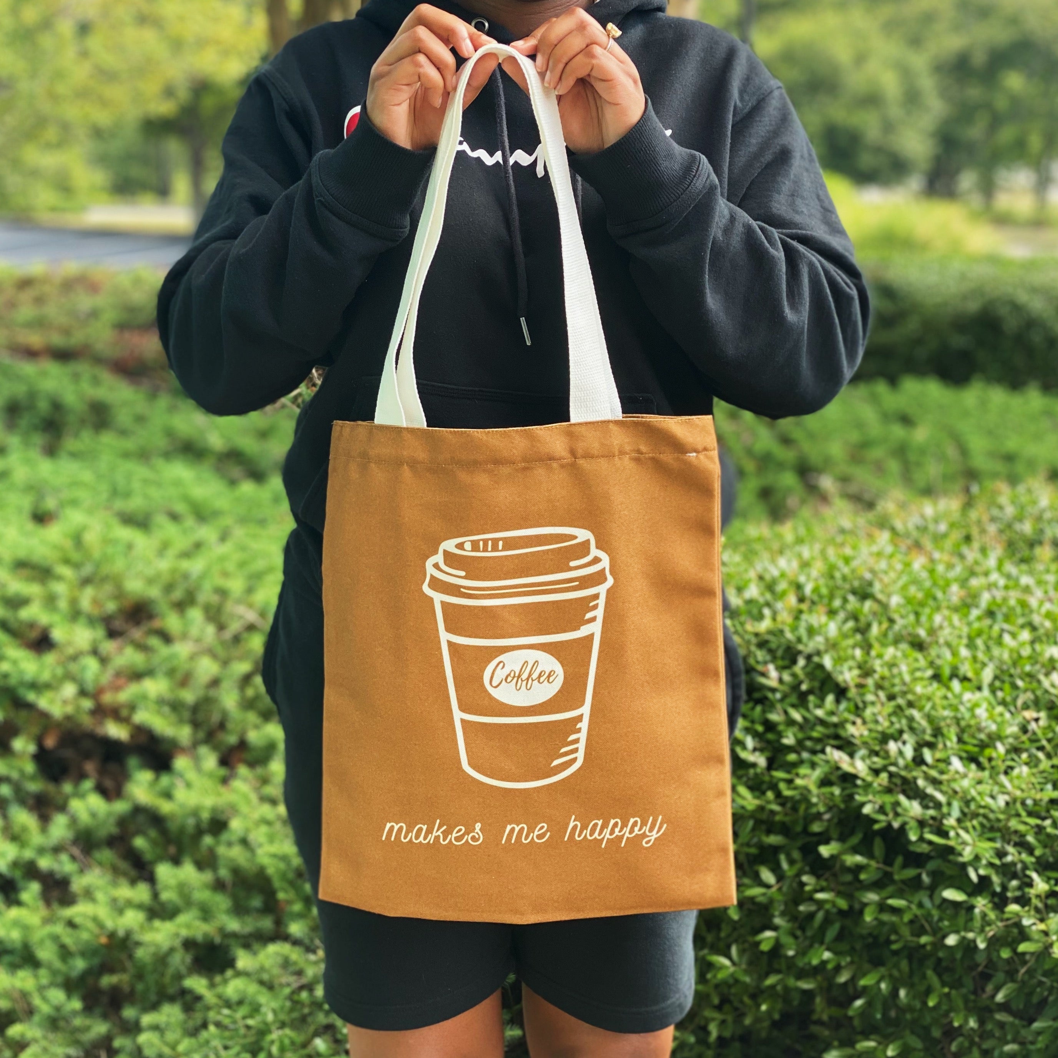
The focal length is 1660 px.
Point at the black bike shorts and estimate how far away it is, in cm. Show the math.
Position in the image: (432, 949)
Opposite edges: (263, 666), (610, 1030)
Size in pixels = sqrt((610 - 263)**2 + (1030 - 666)**2) = 503 px
Real size ~ 42.4 cm
Depth = focal length * real size / size in pixels = 1660 * 42.4 / 503 = 139.9 cm
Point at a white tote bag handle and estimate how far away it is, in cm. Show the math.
Position in the image: (575, 266)
Opposite edges: (422, 425), (508, 48)
Size in pixels = sqrt((508 - 422)**2 + (425 - 48)**2) = 387 px
Real size ~ 29.4 cm
Depth = focal length * real size / size in pixels = 1660 * 29.4 / 387 = 126.1 cm
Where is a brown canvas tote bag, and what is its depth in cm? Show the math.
Position in the image: (523, 641)
Opposite edges: (497, 44), (535, 920)
Size in pixels = sqrt((535 - 497)**2 + (920 - 44)**2) = 877 px
Real size ~ 67.0 cm
Depth = focal length * real size / size in pixels = 1660 * 67.0 / 877 = 126.8 cm
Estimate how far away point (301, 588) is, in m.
1.457
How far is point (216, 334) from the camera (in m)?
1.381
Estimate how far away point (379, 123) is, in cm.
125.8
